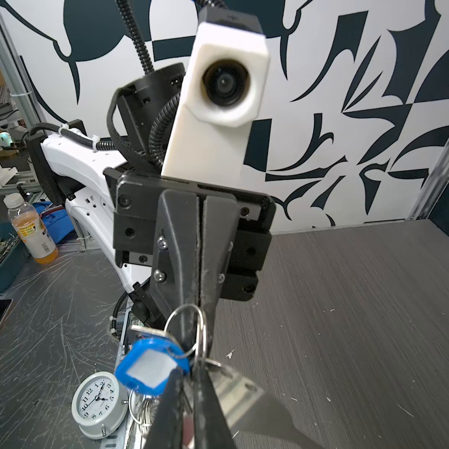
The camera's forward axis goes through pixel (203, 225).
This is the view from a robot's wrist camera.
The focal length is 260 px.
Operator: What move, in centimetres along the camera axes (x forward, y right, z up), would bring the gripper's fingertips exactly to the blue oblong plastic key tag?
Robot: -0.5, -1.5, 0.6
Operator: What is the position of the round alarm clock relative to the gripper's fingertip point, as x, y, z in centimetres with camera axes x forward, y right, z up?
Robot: 34.2, -15.0, -21.0
